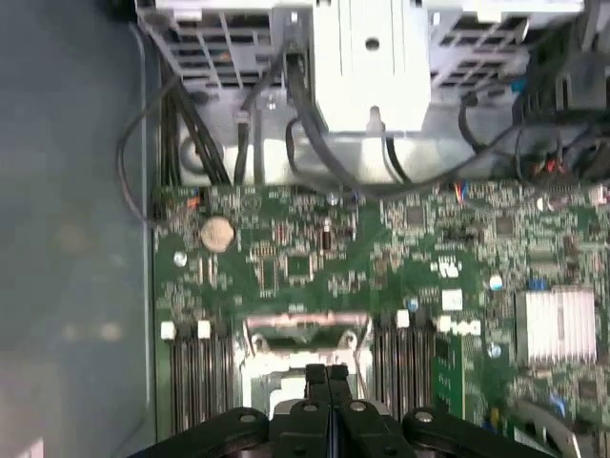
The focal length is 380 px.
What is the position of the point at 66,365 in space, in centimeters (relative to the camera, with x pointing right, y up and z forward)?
(-8.9, -5.0, 14.1)

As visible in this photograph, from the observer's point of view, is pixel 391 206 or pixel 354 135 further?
pixel 391 206

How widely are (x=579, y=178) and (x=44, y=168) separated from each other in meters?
0.29

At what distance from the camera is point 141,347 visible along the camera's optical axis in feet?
0.70

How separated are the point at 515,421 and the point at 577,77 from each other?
0.591 ft

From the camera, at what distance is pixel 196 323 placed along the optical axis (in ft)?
0.72

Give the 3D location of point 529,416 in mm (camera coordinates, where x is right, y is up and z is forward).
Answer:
(122, -99, 201)

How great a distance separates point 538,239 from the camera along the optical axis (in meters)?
0.24

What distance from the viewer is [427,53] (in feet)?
0.51

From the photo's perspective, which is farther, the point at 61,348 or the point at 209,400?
the point at 209,400

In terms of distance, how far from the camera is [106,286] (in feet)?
0.57

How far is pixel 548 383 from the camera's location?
0.24 meters

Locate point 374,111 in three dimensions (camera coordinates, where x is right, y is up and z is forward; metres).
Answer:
(0.029, 0.050, 0.156)

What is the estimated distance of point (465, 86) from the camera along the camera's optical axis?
0.24 m

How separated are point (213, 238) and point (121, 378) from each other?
88 millimetres

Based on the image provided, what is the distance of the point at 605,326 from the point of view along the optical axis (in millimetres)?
241

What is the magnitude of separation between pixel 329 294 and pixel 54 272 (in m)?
0.15

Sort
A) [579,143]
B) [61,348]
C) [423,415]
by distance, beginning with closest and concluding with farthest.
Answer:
[423,415] → [61,348] → [579,143]

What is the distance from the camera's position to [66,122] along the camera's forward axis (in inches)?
5.62

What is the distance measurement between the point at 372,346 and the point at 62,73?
208mm

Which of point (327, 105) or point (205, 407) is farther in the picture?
point (205, 407)

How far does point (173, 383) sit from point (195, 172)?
0.13 m

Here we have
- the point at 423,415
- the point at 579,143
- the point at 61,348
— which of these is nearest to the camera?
the point at 423,415
